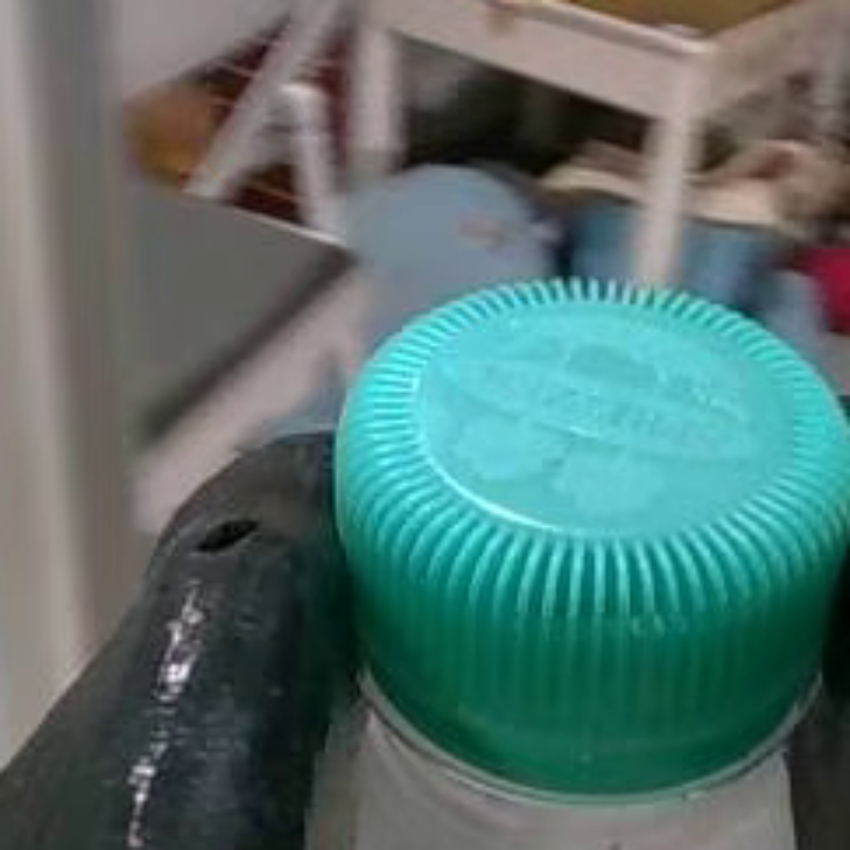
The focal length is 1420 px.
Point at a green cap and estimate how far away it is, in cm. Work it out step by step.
Position in the image: (592, 477)
Edges: (344, 540), (844, 540)
Span in the image = 844 − 344 = 500 px
True span ≈ 2.8 cm
Distance from the camera = focal length × true span ÷ span in the image = 1420 × 2.8 ÷ 500 = 8.0 cm
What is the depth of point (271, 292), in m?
0.931
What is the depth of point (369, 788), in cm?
8.6
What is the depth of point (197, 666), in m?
0.068
